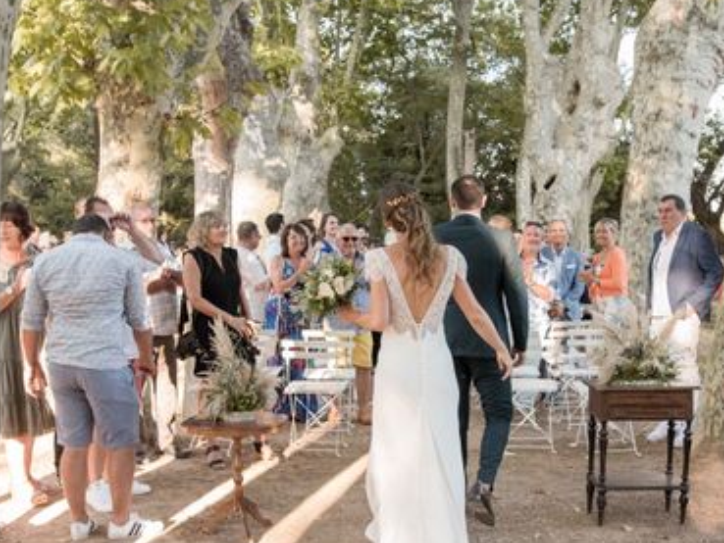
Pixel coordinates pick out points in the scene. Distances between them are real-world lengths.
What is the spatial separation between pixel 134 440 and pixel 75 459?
394 millimetres

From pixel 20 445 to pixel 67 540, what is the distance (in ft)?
3.43

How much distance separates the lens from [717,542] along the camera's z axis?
576cm

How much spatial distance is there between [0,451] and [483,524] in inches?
182

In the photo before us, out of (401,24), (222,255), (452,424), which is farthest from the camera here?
(401,24)

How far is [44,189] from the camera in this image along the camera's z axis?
121 feet

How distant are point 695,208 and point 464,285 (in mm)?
30742

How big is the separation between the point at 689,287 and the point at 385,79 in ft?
97.7

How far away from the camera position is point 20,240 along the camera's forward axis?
20.5 feet

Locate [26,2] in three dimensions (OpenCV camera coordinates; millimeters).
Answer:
(-2807, -2245, 7806)

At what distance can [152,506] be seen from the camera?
650 cm

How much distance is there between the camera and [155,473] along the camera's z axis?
7453mm

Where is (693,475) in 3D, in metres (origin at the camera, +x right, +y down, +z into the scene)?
(2.71, 1.67, 7.28)

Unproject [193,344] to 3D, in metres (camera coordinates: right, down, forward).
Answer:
(-1.36, 0.59, 7.34)

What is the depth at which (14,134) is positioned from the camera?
30030mm

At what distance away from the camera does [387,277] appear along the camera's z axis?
4768 mm

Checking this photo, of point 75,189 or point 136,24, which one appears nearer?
point 136,24

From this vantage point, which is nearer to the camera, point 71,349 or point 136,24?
point 71,349

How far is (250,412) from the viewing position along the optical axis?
5.90m

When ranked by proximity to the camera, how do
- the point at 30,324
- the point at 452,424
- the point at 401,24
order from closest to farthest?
1. the point at 452,424
2. the point at 30,324
3. the point at 401,24

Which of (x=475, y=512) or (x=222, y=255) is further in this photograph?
(x=222, y=255)

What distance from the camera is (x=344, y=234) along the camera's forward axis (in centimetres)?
955

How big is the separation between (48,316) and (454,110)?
1727cm
